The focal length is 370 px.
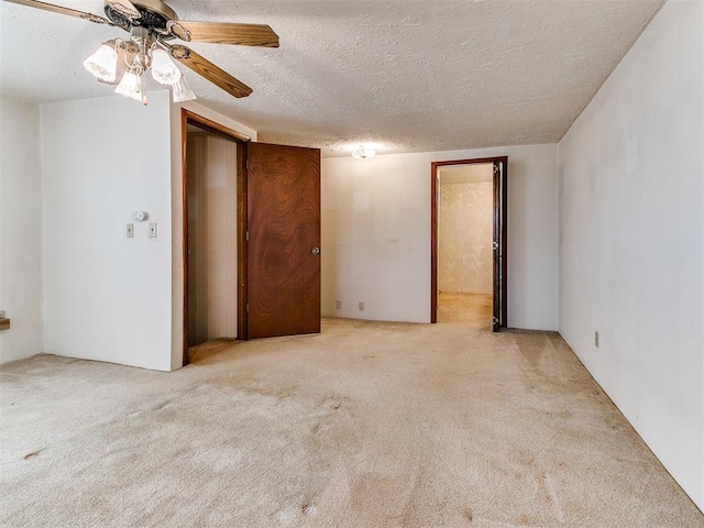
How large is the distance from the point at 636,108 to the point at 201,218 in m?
3.69

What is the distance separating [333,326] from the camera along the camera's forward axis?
457 centimetres

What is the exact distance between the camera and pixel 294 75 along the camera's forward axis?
2.50 metres

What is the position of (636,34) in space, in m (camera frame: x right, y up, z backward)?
(1.48, 1.20, -1.95)

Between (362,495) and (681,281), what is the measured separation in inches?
62.0

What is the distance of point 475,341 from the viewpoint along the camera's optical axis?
3.82 metres

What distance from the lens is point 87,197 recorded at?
10.4ft

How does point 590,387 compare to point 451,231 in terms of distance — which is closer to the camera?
point 590,387

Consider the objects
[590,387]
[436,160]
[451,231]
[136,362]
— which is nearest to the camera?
[590,387]

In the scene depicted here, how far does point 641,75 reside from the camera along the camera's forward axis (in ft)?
6.40

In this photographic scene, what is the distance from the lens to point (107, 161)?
10.1ft

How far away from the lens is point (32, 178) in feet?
10.7

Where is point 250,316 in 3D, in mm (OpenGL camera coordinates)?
(-1052, -540, -3863)

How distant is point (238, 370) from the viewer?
9.72 ft

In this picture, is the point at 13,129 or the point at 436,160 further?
the point at 436,160

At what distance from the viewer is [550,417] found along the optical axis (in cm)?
214

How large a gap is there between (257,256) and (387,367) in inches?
69.3

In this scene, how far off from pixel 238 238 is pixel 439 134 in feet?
7.69

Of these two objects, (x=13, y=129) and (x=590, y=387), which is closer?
(x=590, y=387)

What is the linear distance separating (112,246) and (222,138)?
146cm

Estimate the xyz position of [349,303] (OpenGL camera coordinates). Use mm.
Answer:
(-38, -533, -5102)

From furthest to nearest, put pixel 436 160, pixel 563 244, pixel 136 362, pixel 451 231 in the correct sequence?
1. pixel 451 231
2. pixel 436 160
3. pixel 563 244
4. pixel 136 362

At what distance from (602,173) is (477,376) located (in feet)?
5.51
